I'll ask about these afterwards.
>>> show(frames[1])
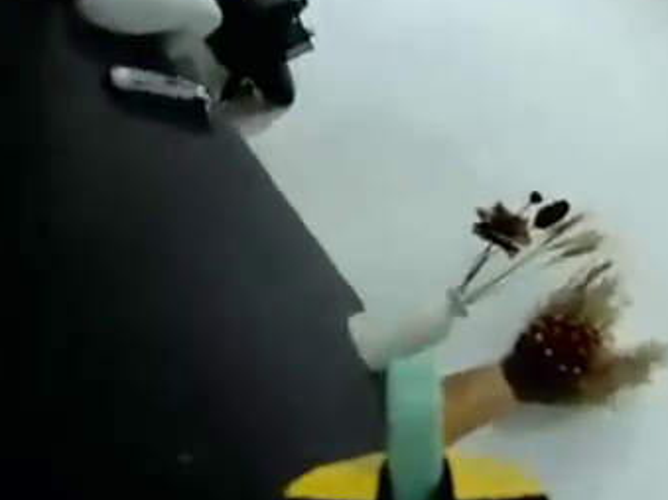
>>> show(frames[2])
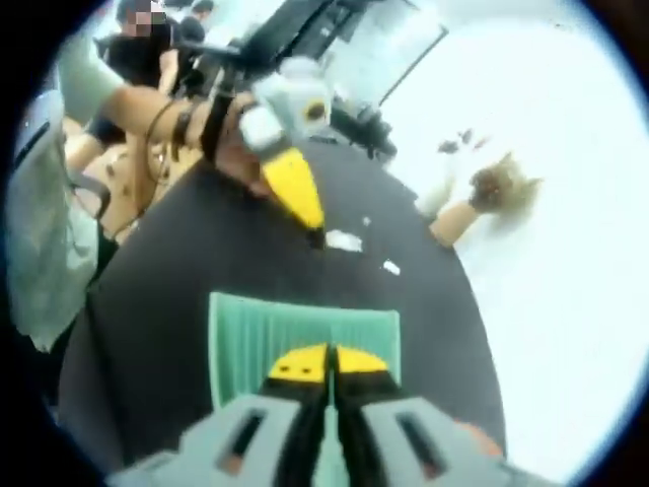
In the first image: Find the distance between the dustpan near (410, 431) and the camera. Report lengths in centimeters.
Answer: The range from the camera to the dustpan near (410, 431) is 8.8cm.
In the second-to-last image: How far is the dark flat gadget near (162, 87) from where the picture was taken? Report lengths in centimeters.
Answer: The estimated depth of the dark flat gadget near (162, 87) from the camera is 20.9cm.
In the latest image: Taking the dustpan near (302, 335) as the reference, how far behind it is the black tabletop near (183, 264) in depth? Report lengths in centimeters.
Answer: Depth-wise, the black tabletop near (183, 264) exceeds the dustpan near (302, 335) by 4.1cm.
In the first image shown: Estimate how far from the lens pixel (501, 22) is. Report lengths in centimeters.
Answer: From where the picture was taken, pixel (501, 22) is about 102.3cm away.
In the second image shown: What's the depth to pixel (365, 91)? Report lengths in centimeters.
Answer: From where the picture was taken, pixel (365, 91) is about 193.0cm away.
